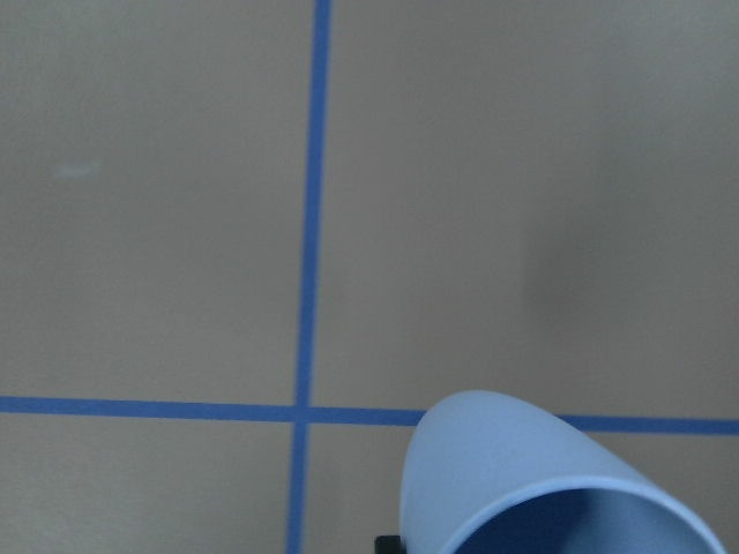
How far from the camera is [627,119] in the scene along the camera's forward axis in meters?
0.33

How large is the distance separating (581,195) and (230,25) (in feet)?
0.77

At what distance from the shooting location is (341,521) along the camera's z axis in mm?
333

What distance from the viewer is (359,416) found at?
0.33m

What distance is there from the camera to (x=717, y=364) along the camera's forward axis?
0.33 metres

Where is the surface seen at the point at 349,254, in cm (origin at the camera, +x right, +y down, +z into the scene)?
(-1.3, -1.6, 32.5)

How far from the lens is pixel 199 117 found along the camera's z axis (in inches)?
12.59

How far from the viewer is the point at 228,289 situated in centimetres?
32.5

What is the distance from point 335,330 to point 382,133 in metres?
0.12

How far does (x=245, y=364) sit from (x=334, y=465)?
83 mm

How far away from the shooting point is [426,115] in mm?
323

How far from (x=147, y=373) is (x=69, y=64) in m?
0.19

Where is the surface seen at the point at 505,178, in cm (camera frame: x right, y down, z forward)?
(8.2, -6.2, 32.5)

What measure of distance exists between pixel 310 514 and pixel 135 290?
174 millimetres

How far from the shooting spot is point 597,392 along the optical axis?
13.10 inches

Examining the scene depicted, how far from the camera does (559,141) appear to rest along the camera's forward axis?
325 millimetres

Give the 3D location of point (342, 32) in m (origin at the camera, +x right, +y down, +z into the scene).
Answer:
(-0.016, -0.147, 0.319)

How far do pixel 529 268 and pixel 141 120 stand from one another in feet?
0.82
